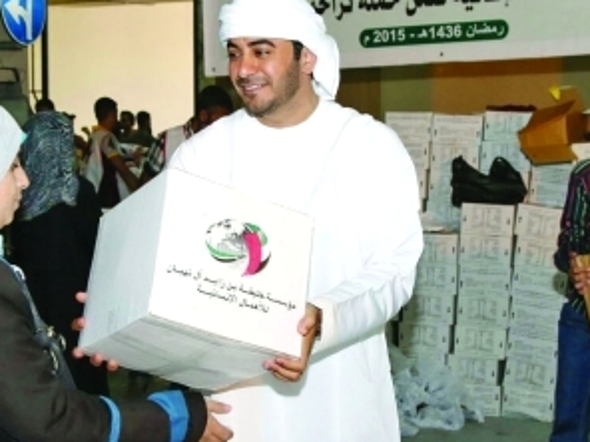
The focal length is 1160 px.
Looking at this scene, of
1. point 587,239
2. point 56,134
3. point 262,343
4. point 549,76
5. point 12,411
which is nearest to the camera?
point 12,411

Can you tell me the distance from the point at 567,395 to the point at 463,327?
2.24 meters

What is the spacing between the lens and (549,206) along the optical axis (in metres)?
5.89

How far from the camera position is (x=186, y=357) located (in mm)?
1950

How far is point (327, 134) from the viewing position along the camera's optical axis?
97.8 inches

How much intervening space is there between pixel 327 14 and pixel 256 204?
5.10 meters

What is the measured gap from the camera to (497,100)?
8.24 metres

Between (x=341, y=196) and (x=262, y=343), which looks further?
(x=341, y=196)

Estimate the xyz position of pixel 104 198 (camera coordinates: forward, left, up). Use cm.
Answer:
(800, 132, 16)

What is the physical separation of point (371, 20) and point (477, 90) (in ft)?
5.40

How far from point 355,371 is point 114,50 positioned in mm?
16168

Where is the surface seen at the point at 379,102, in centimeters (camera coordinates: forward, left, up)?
(852, -62, 86)

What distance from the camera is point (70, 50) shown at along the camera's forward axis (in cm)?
1821

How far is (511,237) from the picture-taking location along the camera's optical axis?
5.94m

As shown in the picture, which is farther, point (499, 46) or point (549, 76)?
point (549, 76)

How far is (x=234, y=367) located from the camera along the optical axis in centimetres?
199

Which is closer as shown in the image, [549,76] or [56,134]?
[56,134]

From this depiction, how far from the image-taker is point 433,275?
612 cm

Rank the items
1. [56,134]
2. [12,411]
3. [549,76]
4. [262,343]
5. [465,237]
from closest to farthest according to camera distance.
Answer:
1. [12,411]
2. [262,343]
3. [56,134]
4. [465,237]
5. [549,76]

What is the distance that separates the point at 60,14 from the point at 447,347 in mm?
13462

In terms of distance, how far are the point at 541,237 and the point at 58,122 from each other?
99.2 inches

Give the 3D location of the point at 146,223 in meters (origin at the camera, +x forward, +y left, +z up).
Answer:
(1.89, 0.24, 0.00)

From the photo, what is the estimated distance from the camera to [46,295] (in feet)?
16.4
